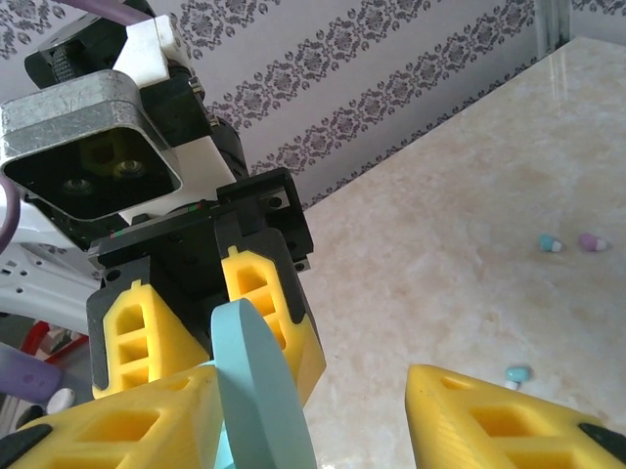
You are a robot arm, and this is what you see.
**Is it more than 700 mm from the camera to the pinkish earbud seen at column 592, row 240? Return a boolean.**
False

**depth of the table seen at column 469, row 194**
564 mm

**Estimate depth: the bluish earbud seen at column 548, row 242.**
448 mm

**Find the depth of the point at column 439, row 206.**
578 mm

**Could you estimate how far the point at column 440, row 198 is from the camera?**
588 mm

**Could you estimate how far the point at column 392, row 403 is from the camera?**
427 mm

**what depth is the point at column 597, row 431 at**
61 mm

